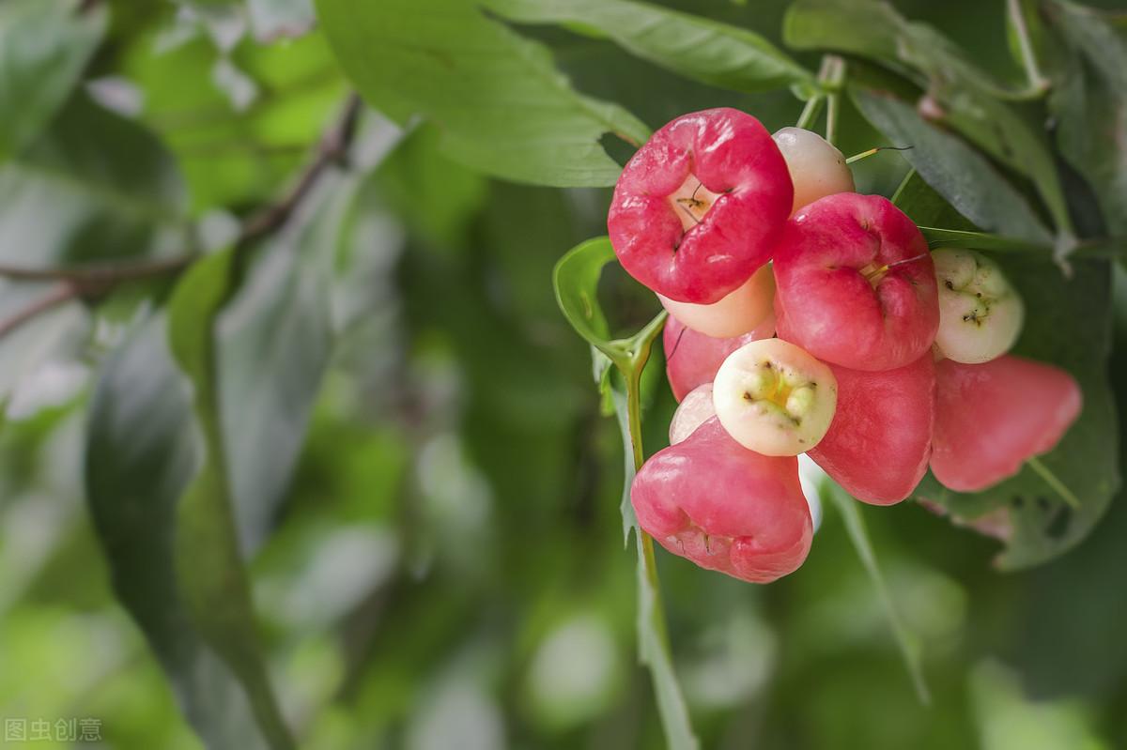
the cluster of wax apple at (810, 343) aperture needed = 10.1 centimetres
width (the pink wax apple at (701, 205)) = 4.3 centimetres
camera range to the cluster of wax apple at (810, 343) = 35.0 centimetres
